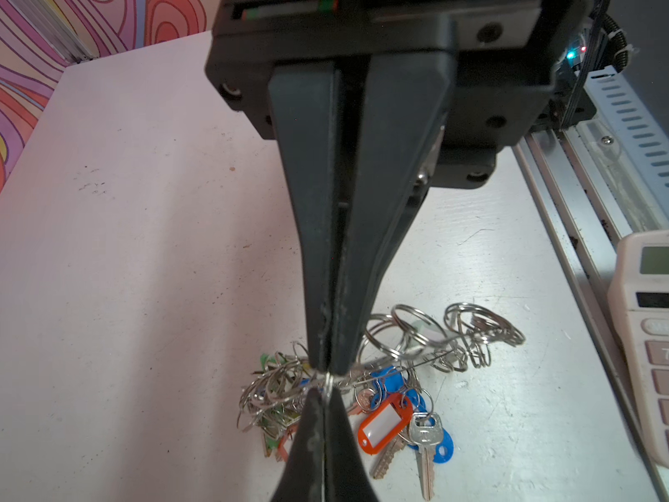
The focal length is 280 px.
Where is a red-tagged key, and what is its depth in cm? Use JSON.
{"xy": [388, 421], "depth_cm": 20.5}
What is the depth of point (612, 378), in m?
0.207
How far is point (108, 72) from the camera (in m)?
0.517
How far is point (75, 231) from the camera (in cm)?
36.8
